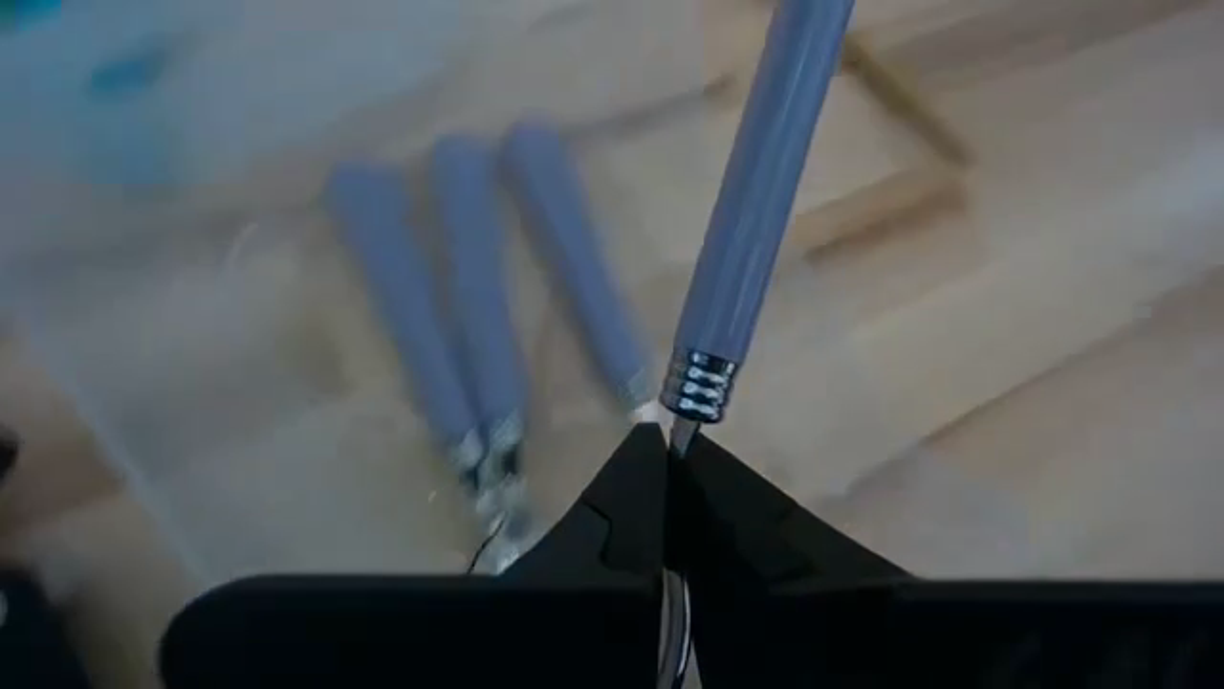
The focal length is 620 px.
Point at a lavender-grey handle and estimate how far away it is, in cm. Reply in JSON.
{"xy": [767, 173], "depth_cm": 9.3}
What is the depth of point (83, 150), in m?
0.167
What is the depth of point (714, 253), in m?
0.094
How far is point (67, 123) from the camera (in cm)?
16.7
